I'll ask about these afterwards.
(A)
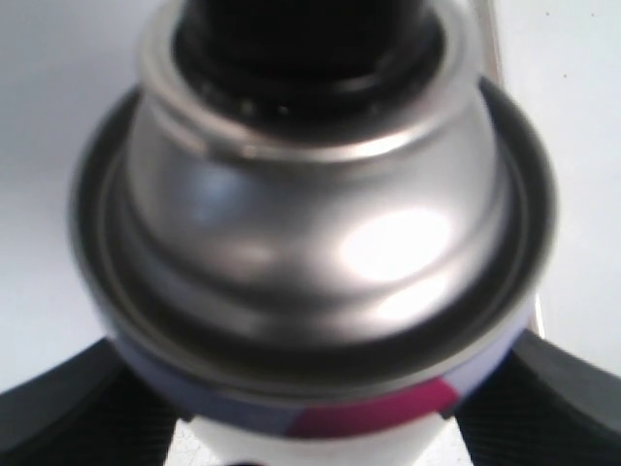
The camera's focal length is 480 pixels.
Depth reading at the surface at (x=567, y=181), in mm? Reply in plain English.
From the lens, the surface at (x=567, y=181) is about 229 mm away.

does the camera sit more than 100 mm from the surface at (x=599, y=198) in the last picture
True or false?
true

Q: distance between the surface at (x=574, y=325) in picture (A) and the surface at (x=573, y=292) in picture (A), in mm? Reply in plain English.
Taking depth into account, the surface at (x=574, y=325) in picture (A) and the surface at (x=573, y=292) in picture (A) are 18 mm apart.

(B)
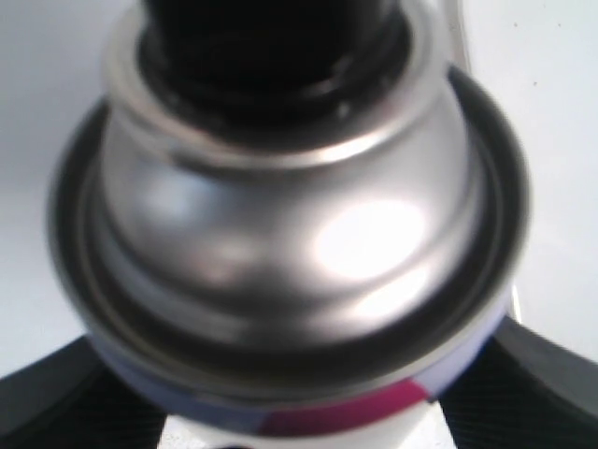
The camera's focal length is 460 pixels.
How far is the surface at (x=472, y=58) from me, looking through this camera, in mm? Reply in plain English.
Looking through the camera, the surface at (x=472, y=58) is about 203 mm away.

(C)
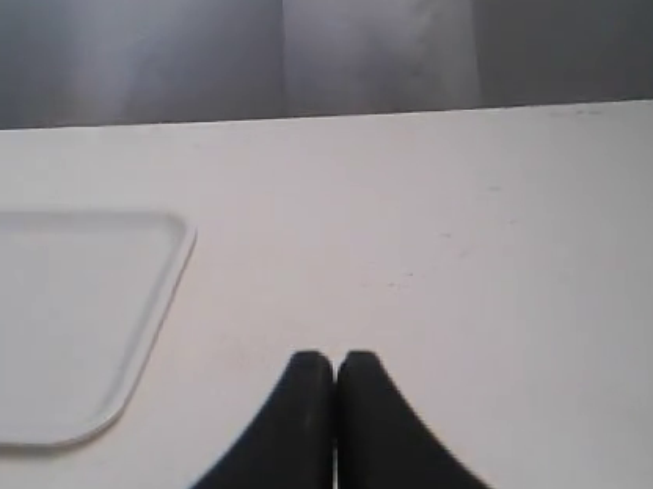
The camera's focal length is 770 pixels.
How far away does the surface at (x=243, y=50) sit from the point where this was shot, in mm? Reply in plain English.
Measured from the camera, the surface at (x=243, y=50) is 727 mm away.

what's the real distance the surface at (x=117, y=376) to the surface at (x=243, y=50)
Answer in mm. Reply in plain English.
The segment joining the surface at (x=117, y=376) and the surface at (x=243, y=50) has a length of 409 mm.

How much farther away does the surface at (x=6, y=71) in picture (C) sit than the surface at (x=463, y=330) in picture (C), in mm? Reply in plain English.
The offset in depth of the surface at (x=6, y=71) in picture (C) relative to the surface at (x=463, y=330) in picture (C) is 336 mm.

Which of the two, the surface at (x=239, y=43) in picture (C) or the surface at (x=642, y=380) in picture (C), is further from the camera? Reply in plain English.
Of the surface at (x=239, y=43) in picture (C) and the surface at (x=642, y=380) in picture (C), the one farther from the camera is the surface at (x=239, y=43) in picture (C).

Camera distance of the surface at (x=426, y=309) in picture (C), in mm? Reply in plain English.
From the lens, the surface at (x=426, y=309) in picture (C) is about 435 mm away.

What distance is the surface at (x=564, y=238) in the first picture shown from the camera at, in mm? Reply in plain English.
The picture puts the surface at (x=564, y=238) in the first picture shown at a depth of 235 mm.

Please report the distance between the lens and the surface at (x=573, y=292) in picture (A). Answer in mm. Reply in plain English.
The surface at (x=573, y=292) in picture (A) appears at a camera distance of 244 mm.

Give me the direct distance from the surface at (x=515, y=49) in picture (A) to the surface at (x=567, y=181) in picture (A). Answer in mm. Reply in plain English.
The vector from the surface at (x=515, y=49) in picture (A) to the surface at (x=567, y=181) in picture (A) has a length of 69 mm.

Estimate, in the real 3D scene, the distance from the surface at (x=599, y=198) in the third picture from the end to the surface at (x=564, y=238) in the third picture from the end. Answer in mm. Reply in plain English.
The direct distance between the surface at (x=599, y=198) in the third picture from the end and the surface at (x=564, y=238) in the third picture from the end works out to 28 mm.

